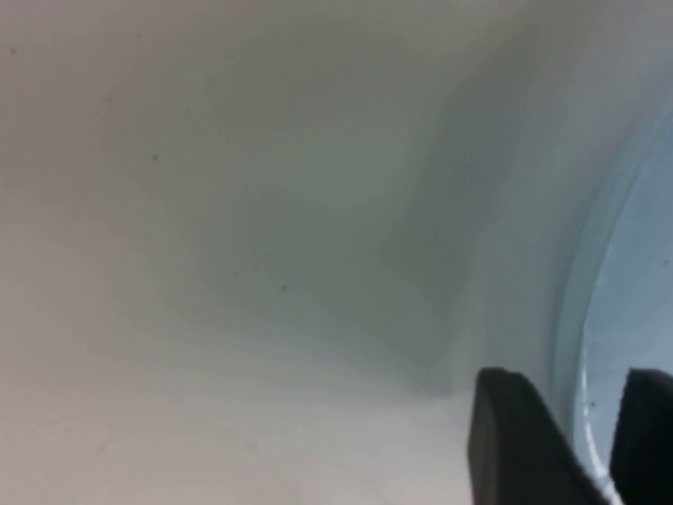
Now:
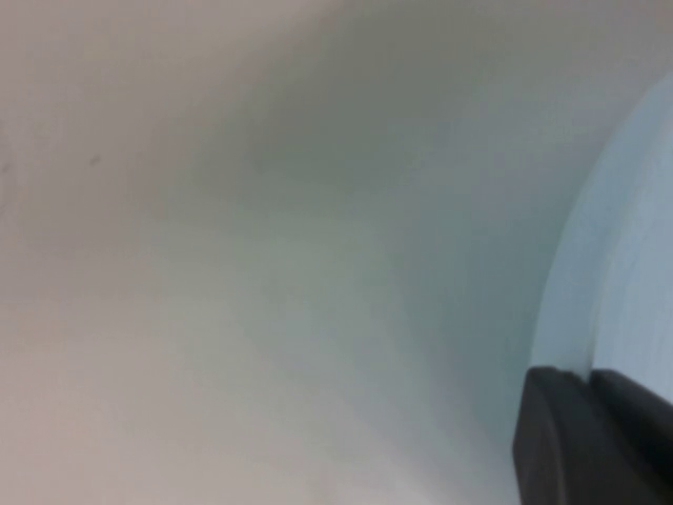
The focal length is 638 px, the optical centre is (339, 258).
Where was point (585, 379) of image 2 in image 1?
on the gripper
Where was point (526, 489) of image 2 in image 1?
on the gripper
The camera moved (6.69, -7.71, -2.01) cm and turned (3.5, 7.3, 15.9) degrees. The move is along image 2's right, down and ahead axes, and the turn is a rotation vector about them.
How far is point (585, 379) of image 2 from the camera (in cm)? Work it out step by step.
Match in image 1: it moves with the camera, so can't triangulate
Estimated depth ~ 11.1 cm
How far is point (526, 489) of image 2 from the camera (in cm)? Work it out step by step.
Match in image 1: it moves with the camera, so can't triangulate
Estimated depth ~ 11.1 cm
